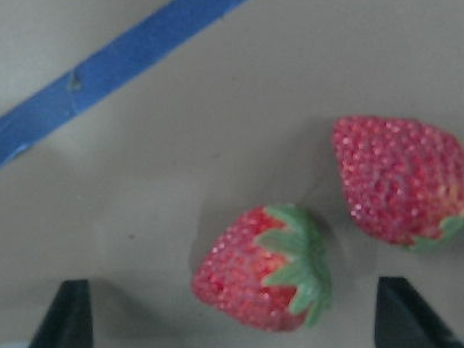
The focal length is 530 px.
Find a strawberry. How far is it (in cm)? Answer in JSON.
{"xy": [263, 275], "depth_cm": 12.5}
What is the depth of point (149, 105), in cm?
13.3
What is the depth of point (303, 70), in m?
0.137
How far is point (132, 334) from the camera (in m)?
0.153
